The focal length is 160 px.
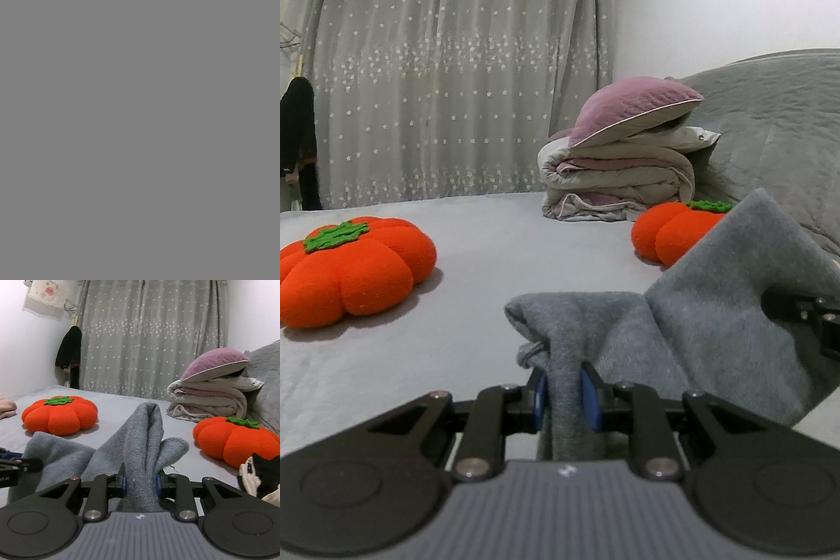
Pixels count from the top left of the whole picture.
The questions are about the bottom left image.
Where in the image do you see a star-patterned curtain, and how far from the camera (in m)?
[149,340], 2.285 m

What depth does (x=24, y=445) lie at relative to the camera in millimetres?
471

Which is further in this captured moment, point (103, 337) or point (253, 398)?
point (103, 337)

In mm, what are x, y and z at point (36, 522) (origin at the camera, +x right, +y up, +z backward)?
(-39, -38, -41)

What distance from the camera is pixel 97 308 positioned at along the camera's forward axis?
231.1 cm

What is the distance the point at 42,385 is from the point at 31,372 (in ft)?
1.13

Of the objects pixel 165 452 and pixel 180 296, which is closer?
pixel 165 452

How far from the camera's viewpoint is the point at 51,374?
2.43 metres

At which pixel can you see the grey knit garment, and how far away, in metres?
[139,435], 0.126 metres

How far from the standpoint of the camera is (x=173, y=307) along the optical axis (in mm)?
2061

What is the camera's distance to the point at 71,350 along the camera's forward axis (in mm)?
2374

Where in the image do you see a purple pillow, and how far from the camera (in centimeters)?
(214,364), 76.9 centimeters

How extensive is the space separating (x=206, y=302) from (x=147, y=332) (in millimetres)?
1146

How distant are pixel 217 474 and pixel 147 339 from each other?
2.35m

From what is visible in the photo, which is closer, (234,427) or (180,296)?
(234,427)

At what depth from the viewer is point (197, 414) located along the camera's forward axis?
93.5 cm

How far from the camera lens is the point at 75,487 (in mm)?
77

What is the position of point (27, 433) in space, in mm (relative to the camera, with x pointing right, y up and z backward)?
(-477, -50, -562)

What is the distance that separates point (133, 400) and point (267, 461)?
1.22 meters

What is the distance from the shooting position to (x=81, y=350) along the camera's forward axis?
256.4 centimetres
